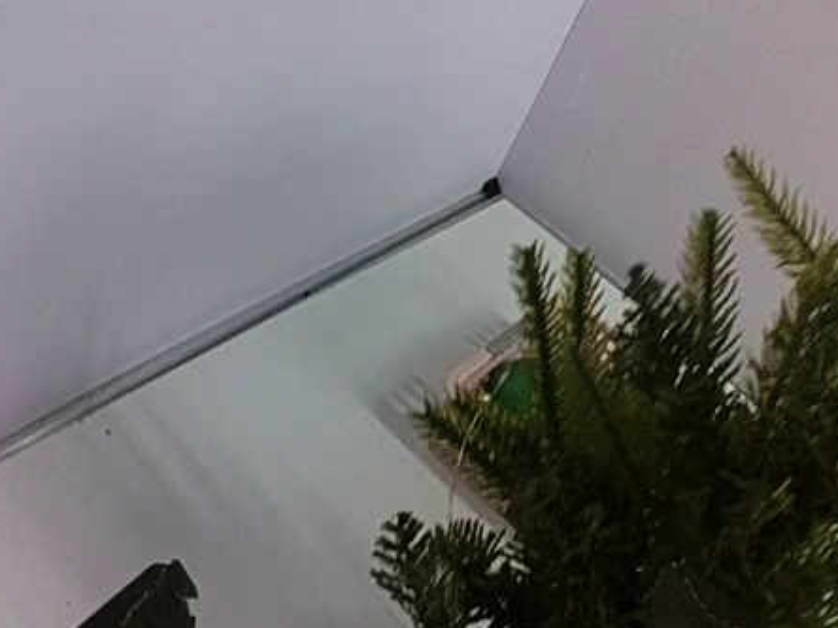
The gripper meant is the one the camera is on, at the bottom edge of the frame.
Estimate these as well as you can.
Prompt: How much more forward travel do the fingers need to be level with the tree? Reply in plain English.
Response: Counting only the direction the gripper points, the tree is ahead of the jaw tips by 0.07 m.

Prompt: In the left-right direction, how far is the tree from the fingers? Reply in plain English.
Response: Lining my fingers up with the tree takes a sideways move of 0.11 m to the right.

